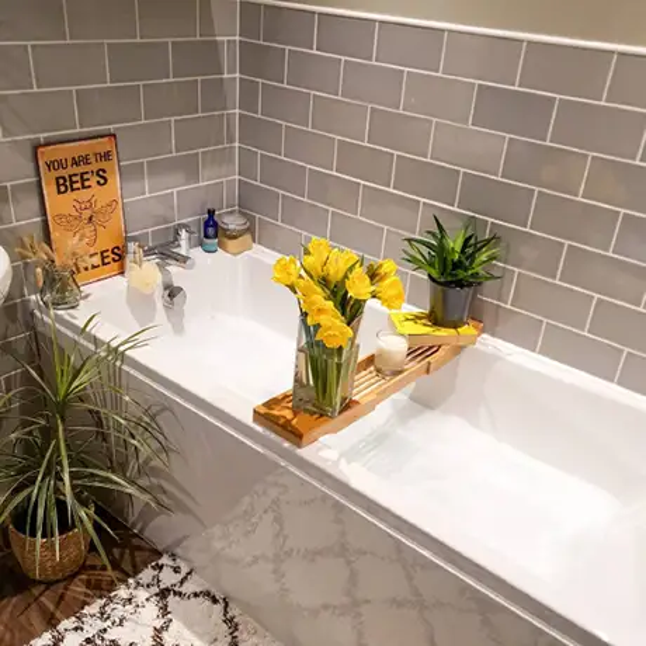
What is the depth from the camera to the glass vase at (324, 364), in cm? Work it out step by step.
Edges: (304, 317), (296, 409)
Actual span across the line of sight ≈ 20.8 cm
Span in pixels = sqrt((304 - 296)^2 + (409 - 317)^2) = 92 px
Focal length ≈ 700 px
Depth = focal length * actual span / span in pixels = 700 * 20.8 / 92 = 158.3 cm
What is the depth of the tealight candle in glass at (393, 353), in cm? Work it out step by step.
Edges: (390, 331), (390, 375)
Actual span across the line of sight ≈ 11.5 cm
Span in pixels = 375 - 331 = 44 px
Depth = focal length * actual span / span in pixels = 700 * 11.5 / 44 = 183.0 cm
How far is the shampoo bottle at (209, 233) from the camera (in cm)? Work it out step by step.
Edges: (209, 208), (209, 252)
Actual span across the line of sight ≈ 15.6 cm
Span in pixels = 252 - 208 = 44 px
Depth = focal length * actual span / span in pixels = 700 * 15.6 / 44 = 248.2 cm
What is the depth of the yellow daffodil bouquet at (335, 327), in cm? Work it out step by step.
Edges: (326, 239), (326, 415)
Actual span across the line of sight ≈ 36.7 cm
Span in pixels = 415 - 239 = 176 px
Depth = focal length * actual span / span in pixels = 700 * 36.7 / 176 = 146.0 cm
